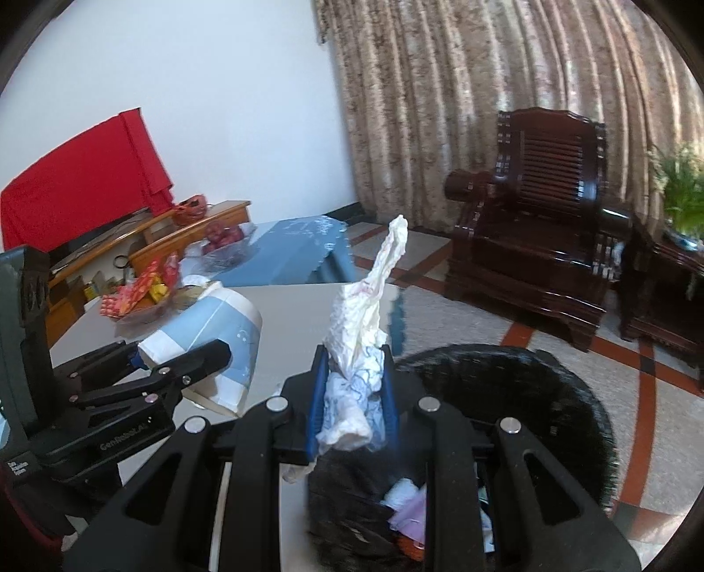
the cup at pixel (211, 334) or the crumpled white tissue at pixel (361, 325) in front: crumpled white tissue
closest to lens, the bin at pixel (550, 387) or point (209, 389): point (209, 389)
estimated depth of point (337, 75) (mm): 2028
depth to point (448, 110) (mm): 1516
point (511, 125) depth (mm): 1157
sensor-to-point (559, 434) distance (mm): 223
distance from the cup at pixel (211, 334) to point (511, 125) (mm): 1727
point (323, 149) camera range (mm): 2258
